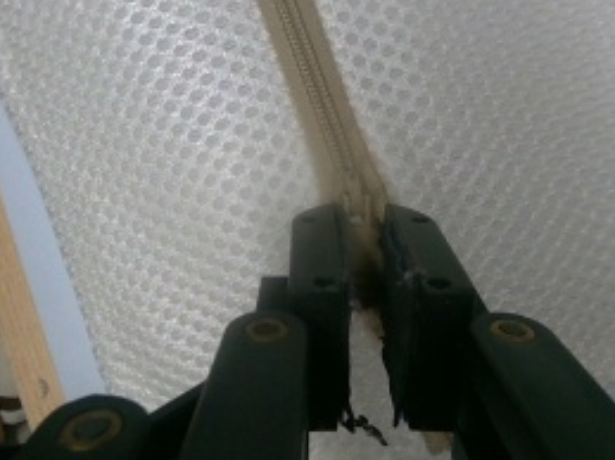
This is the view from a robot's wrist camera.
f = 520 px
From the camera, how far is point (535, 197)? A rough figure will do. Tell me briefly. Estimated at 13 cm.
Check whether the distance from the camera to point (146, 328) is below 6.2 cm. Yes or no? No
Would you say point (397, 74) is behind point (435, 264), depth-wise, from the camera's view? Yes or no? Yes
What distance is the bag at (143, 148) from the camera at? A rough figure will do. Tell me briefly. Depth: 14 cm.
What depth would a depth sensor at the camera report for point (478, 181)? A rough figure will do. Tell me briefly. Roughly 13 cm.
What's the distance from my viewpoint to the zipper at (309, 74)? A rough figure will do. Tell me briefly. Maybe 13 cm.
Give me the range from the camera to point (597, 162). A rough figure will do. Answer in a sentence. The camera is 13 cm from point (597, 162).
